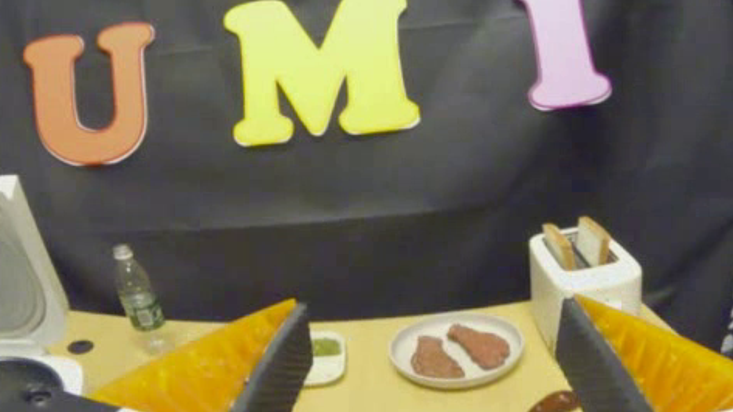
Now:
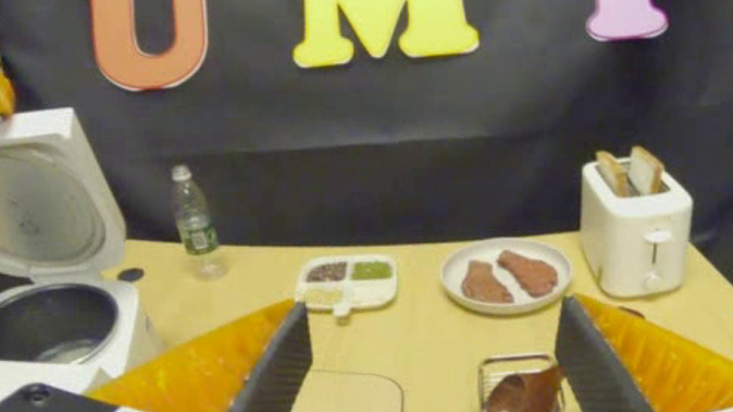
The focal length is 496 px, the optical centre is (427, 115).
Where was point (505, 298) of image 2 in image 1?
[456, 372]
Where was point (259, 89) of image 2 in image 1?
[200, 166]
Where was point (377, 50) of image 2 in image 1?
[317, 127]
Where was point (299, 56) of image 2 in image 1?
[239, 134]
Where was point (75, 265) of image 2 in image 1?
[19, 338]
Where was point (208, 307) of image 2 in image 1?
hidden
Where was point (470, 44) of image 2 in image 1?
[410, 119]
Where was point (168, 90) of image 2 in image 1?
[109, 166]
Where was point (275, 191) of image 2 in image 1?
[219, 268]
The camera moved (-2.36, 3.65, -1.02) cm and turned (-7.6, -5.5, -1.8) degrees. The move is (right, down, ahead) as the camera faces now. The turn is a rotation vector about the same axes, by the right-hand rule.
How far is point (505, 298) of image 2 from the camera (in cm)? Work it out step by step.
Match in image 1: (456, 372)
Lens distortion: too large to triangulate
Depth by eye ≈ 64.2 cm
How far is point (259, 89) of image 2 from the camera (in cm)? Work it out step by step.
Match in image 1: (200, 166)
Lens distortion: too large to triangulate
Depth by eye ≈ 92.1 cm
